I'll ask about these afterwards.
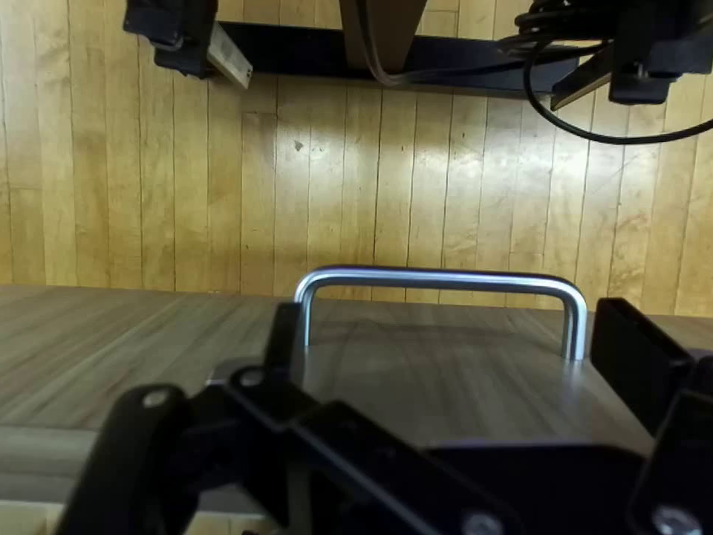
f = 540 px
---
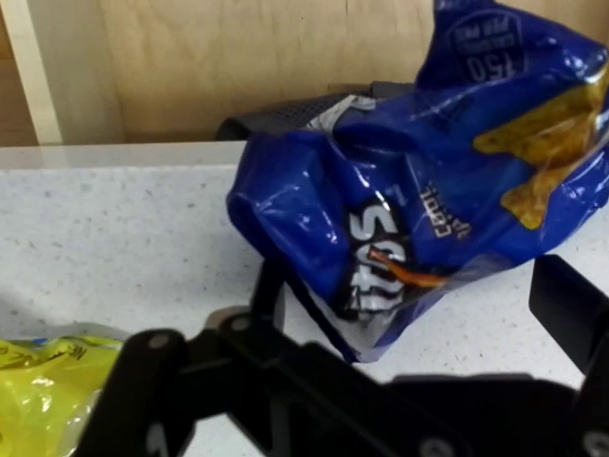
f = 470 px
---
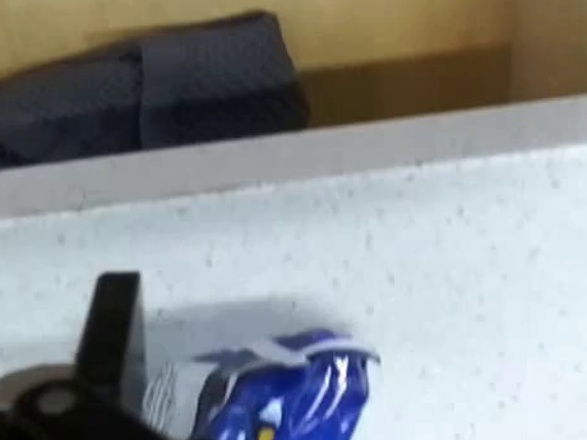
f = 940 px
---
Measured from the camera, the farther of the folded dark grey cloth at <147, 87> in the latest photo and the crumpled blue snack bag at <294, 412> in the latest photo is the folded dark grey cloth.
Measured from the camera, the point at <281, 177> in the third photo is 286 millimeters away.
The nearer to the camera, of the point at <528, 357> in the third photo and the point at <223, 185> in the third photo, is the point at <223, 185> in the third photo.
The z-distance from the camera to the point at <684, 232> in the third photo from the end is 892 millimeters.
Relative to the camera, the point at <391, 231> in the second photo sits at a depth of 135 millimeters.
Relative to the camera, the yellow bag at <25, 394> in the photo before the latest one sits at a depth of 198 millimeters.
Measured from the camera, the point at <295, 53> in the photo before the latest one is 320 millimeters away.
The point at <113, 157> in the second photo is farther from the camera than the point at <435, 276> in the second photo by 63 millimeters.
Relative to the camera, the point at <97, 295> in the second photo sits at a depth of 216 millimeters.
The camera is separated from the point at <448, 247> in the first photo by 897 millimeters.
